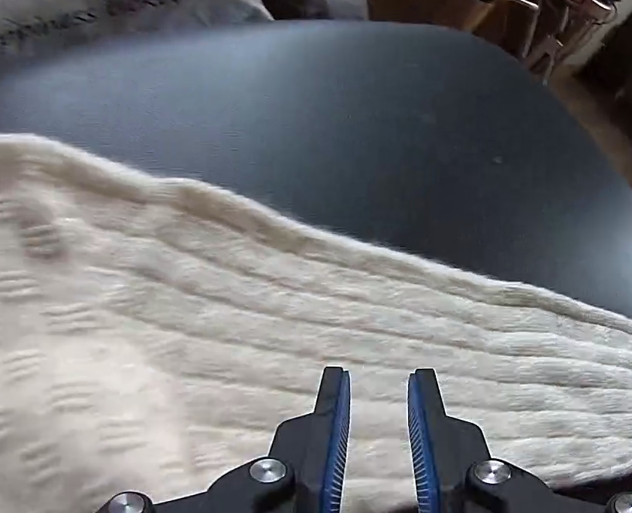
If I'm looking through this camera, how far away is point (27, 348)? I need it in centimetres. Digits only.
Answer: 14.8
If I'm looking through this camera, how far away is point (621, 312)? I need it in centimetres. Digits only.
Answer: 29.1
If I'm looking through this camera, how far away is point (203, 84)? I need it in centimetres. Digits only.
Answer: 26.5
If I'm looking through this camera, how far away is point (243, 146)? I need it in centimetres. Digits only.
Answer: 25.1
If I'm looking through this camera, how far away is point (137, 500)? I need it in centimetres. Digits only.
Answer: 7.7
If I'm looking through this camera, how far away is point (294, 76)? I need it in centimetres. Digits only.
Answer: 29.7
